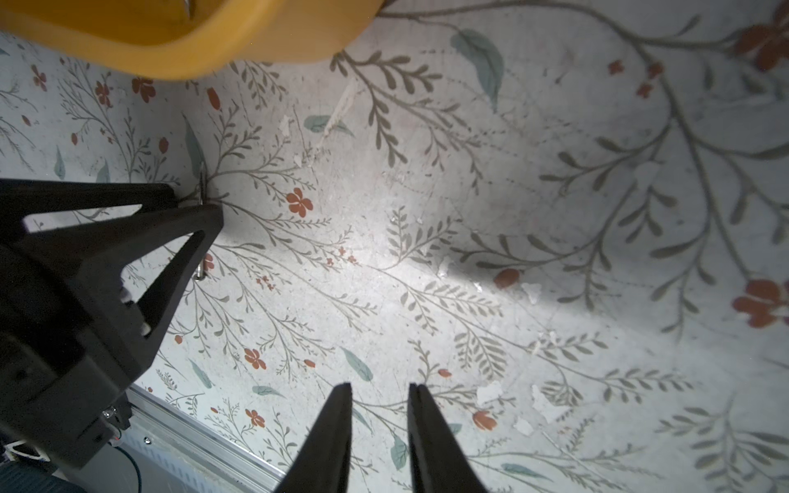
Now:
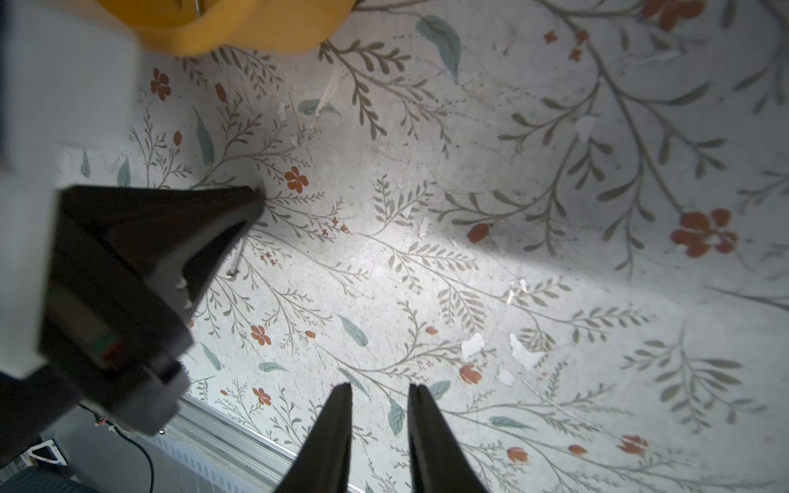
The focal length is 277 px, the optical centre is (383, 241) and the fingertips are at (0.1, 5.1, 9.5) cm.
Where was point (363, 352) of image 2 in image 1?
[367, 387]
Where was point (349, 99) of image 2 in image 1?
[364, 118]
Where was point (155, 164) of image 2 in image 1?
[138, 171]
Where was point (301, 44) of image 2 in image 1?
[313, 55]
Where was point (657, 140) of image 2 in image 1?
[731, 196]
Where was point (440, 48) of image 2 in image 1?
[478, 69]
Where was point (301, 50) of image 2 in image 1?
[311, 59]
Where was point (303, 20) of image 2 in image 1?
[318, 25]
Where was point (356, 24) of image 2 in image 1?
[378, 33]
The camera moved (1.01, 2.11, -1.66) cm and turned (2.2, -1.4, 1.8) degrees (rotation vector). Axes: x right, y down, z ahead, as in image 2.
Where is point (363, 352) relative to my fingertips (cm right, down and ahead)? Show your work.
In image 1: (367, 387)
Lens distortion: small
Corrected for the turn = (367, 387) rotated by (-2.2, 1.4, -1.8) degrees = (378, 401)
Disparity in y = 401 − 352 = 49 px
Pixels from centre = 401 − 241 = 160 px
Depth = (focal length × move down − pixels from centre × move ahead) / disparity = (277 × 2.11 − 160 × (-1.66)) / 49 = (584.47 − (-265.6)) / 49 = 850.07 / 49 = 17.3 cm
Right of the camera ≈ -1.3 cm
Down from the camera ≈ 6.5 cm
From the fingertips = (right, down, depth) − fingertips = (-1.3, 6.5, 17.3) − (0.1, 5.1, 9.5) = (-1.4, 1.4, 7.8) cm
Between the fingers? no
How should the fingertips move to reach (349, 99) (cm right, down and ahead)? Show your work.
In image 1: (364, 118)
Lens distortion: small, but non-square pixels can throw off triangulation
Estimated depth ≈ 13.3 cm
Right of the camera ≈ -1.7 cm
Down from the camera ≈ -6.4 cm
From the fingertips = (right, down, depth) − fingertips = (-1.7, -6.4, 13.3) − (0.1, 5.1, 9.5) = (-1.8, -11.5, 3.8) cm
Between the fingers? no
